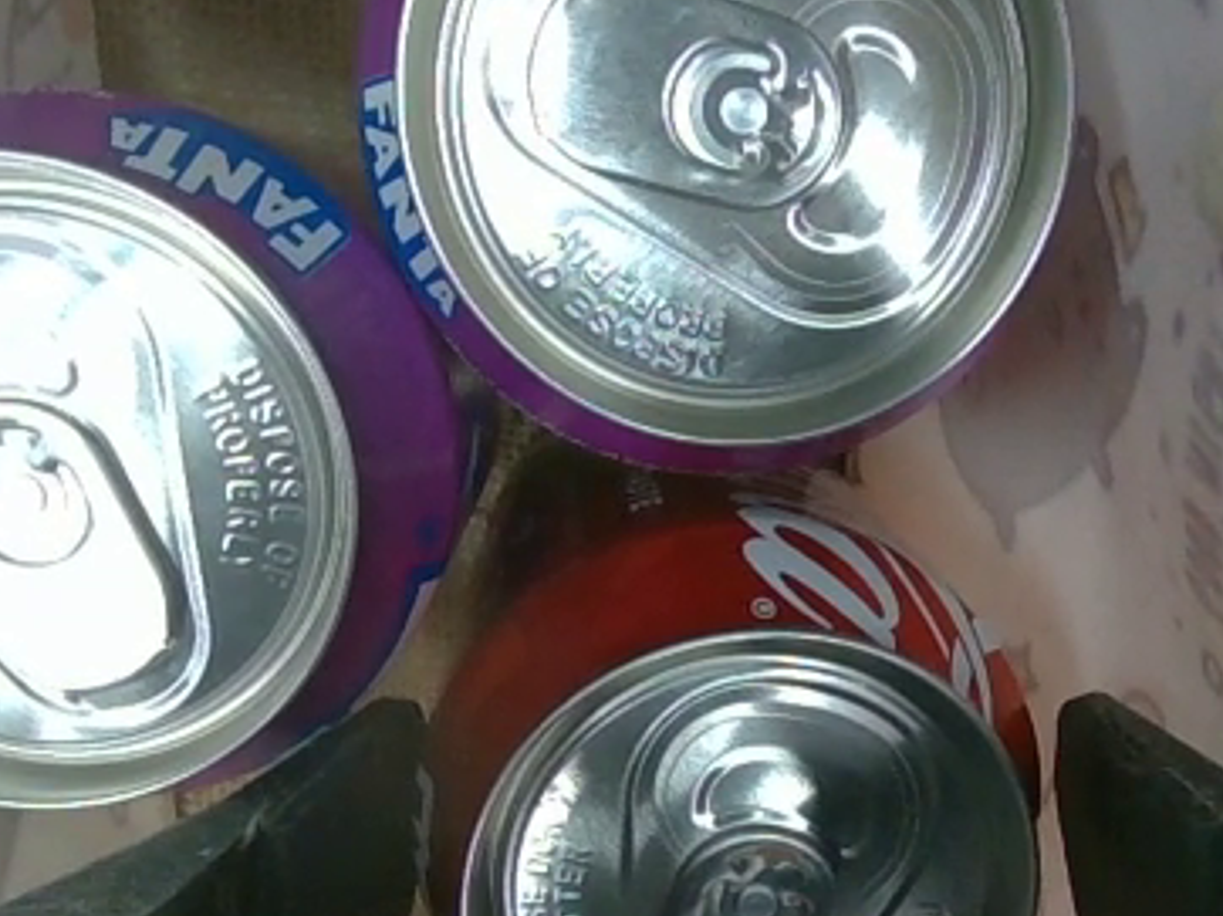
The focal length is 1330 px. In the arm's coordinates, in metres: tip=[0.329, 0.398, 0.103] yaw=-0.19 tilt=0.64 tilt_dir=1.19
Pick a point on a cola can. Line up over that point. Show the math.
Cola can: at (734, 850)
Going straight down, the gripper lands at: (742, 719)
Offset right in the image ≈ -0.005 m
Offset up in the image ≈ 0.001 m
Image right, in the arm's axes = (cos(yaw), sin(yaw)) = (cos(-0.19), sin(-0.19)) = (0.982, -0.189)
Image up, in the arm's axes = (-sin(yaw), cos(yaw)) = (0.189, 0.982)
Move = offset right × image right + offset up × image up = -0.005 × (0.982, -0.189) + 0.001 × (0.189, 0.982) = (-0.005, 0.002) m
Goal = tip + move = (0.329, 0.398) + (-0.005, 0.002) = (0.324, 0.400) m
Distance to move = √((-0.005)² + 0.002²) = 0.005 m
Lined up already (within 0.02 m)? 0.005 < 0.02, so yes
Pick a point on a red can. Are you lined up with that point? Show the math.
Red can: at (619, 562)
Going straight down, the gripper lands at: (742, 719)
Offset right in the image ≈ -0.014 m
Offset up in the image ≈ 0.024 m
Image right, in the arm's axes = (cos(yaw), sin(yaw)) = (cos(-0.19), sin(-0.19)) = (0.982, -0.189)
Image up, in the arm's axes = (-sin(yaw), cos(yaw)) = (0.189, 0.982)
Move = offset right × image right + offset up × image up = -0.014 × (0.982, -0.189) + 0.024 × (0.189, 0.982) = (-0.009, 0.026) m
Goal = tip + move = (0.329, 0.398) + (-0.009, 0.026) = (0.320, 0.424) m
Distance to move = √((-0.009)² + 0.026²) = 0.028 m
Lined up (within 0.02 m)? 0.028 ≥ 0.02, so no
